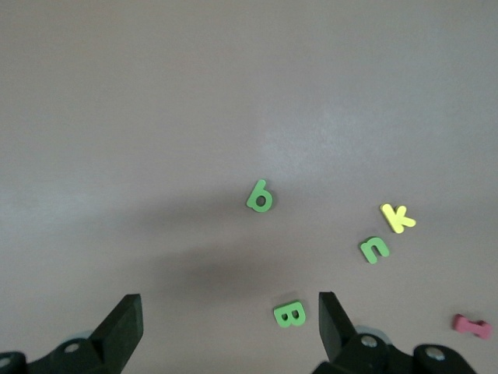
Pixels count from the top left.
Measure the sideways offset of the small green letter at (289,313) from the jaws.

Right: 2.1 in

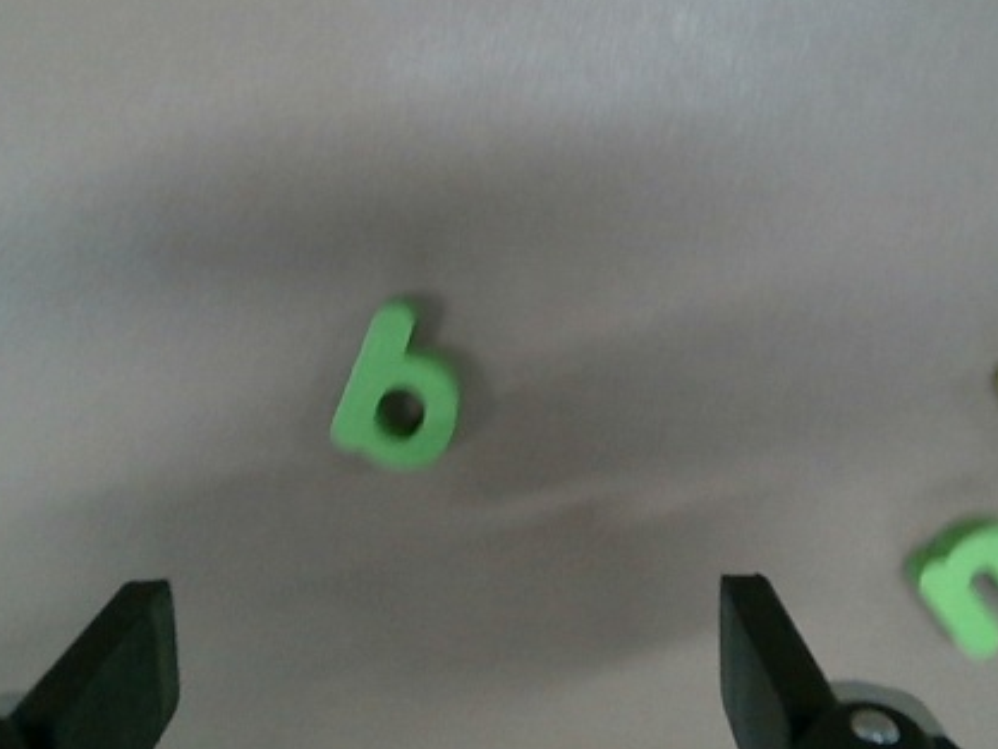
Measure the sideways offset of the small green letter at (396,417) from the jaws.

Left: 0.5 in

